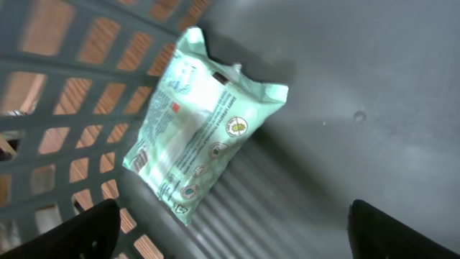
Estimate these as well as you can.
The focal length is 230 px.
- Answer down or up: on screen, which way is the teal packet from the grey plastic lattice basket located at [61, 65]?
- down
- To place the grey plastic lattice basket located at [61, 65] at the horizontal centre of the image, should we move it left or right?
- right
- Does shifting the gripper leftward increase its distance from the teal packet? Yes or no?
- no
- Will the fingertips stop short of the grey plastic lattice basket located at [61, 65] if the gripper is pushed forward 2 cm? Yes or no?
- yes
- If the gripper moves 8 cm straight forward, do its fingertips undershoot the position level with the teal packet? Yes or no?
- no
